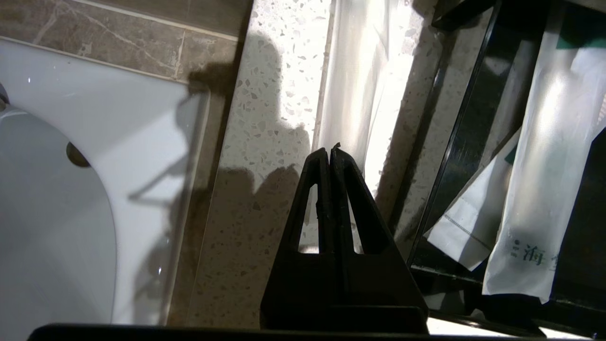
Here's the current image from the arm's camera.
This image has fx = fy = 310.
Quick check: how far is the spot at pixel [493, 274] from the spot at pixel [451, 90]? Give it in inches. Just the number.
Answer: 4
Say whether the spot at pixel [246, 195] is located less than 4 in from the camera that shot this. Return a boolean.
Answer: False
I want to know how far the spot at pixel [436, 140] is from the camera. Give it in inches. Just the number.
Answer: 7
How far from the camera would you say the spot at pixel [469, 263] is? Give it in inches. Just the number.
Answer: 7
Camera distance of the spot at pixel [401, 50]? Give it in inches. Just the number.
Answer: 7
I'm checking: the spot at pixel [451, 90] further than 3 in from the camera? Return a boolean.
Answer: True
